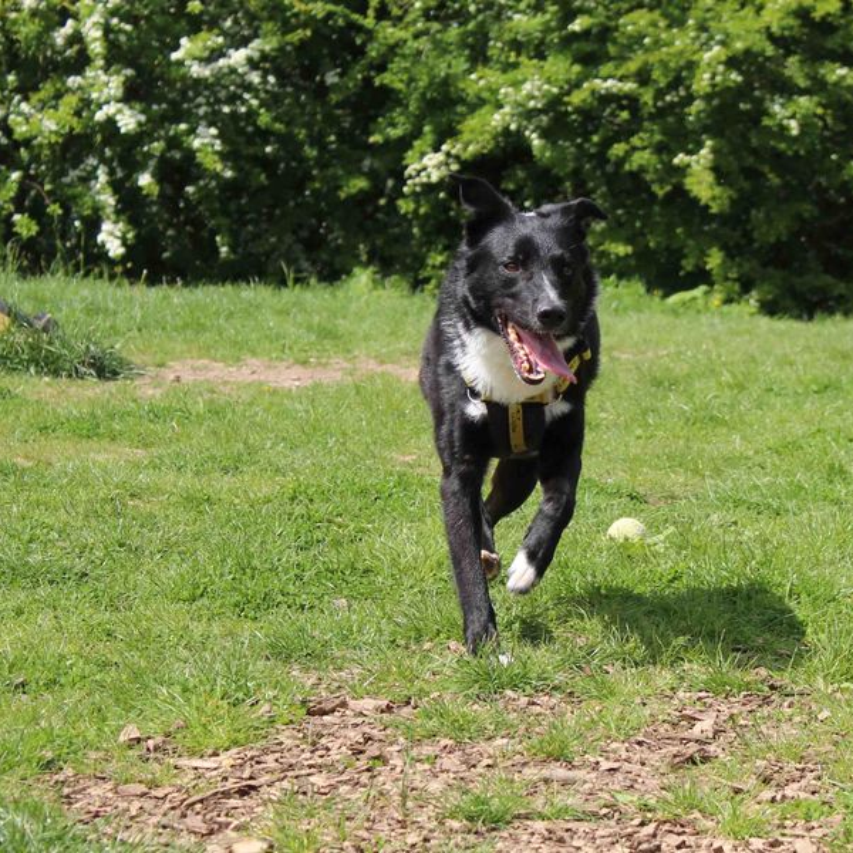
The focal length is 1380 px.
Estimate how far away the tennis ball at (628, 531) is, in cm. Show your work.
Edges: (606, 532), (646, 531)
Actual size ≈ 17.9 cm
Size in pixels = √((646 − 606)² + (532 − 531)²) = 40 px
Distance = focal length × actual size / size in pixels = 1380 × 17.9 / 40 = 617.5 cm
